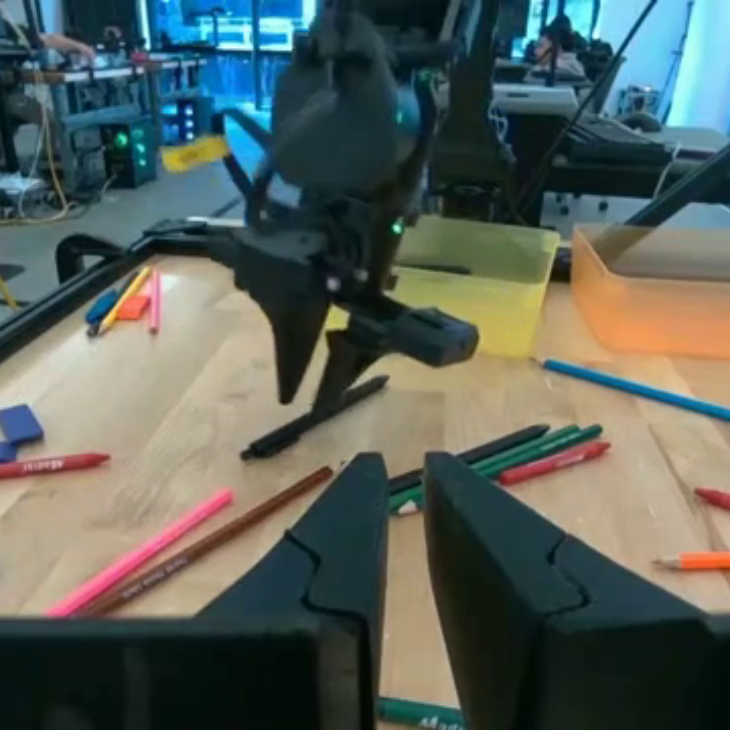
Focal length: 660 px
[request] Which side edge of the image, right or left, would the pink pencil at (118, 570) reach first if pushed sideways along the shortest route out?
[reply] Left
[request] Would a rule saying the gripper must be to the left of the pink pencil at (118, 570), in the camera's view, be satisfied?
[reply] No
